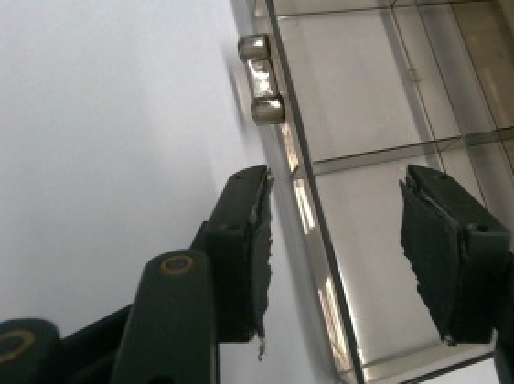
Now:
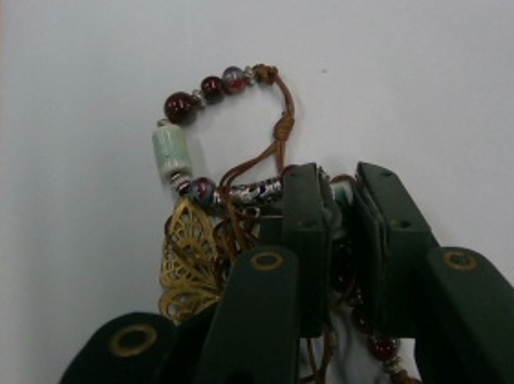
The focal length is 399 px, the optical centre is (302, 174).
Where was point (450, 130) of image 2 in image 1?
out of view
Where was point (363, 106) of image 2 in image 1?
out of view
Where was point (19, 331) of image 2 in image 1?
out of view
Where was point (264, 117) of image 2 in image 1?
out of view
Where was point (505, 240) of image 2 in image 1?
out of view
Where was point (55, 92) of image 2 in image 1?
out of view
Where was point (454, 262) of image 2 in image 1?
on the gripper
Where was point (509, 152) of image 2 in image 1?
out of view
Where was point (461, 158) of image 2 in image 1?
out of view
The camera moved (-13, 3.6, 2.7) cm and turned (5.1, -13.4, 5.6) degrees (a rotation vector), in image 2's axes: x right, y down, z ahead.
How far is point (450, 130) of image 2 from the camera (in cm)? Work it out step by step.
Match in image 1: out of view, so can't triangulate
Depth by eye ≈ 12.5 cm
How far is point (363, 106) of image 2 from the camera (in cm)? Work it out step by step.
Match in image 1: out of view, so can't triangulate
Depth by eye ≈ 12.9 cm
